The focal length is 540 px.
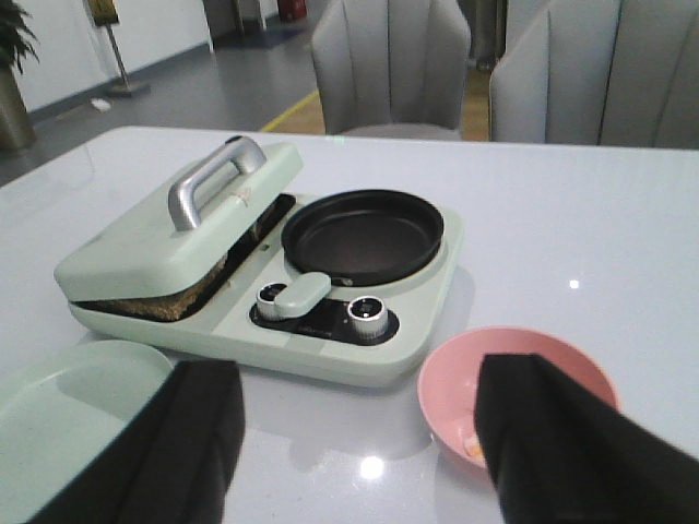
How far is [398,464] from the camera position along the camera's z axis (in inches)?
15.77

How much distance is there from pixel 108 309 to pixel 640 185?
2.149ft

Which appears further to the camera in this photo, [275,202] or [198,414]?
[275,202]

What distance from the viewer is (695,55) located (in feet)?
3.451

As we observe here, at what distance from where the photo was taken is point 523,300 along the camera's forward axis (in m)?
0.536

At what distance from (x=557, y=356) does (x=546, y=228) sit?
27.1cm

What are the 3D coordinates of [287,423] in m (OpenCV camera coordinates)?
(-0.048, 0.143, 0.443)

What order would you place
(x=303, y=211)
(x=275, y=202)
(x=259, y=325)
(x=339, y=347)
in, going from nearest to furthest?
(x=339, y=347) < (x=259, y=325) < (x=303, y=211) < (x=275, y=202)

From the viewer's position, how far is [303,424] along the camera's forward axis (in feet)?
1.443

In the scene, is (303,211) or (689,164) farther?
(689,164)

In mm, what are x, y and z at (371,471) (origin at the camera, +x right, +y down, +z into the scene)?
(19, 164, 399)

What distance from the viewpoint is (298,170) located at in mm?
595

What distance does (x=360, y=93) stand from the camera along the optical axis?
5.807 feet

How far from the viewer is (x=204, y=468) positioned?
0.078 m

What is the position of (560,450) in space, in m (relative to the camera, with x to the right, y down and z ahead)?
(0.031, 0.029, 0.079)

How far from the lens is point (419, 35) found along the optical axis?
5.460 ft

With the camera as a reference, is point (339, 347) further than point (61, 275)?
No

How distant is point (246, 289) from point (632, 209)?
48.0 cm

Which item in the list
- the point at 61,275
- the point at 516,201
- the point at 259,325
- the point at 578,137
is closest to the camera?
the point at 259,325

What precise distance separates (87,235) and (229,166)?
29.3 centimetres

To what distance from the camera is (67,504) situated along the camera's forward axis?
65 mm
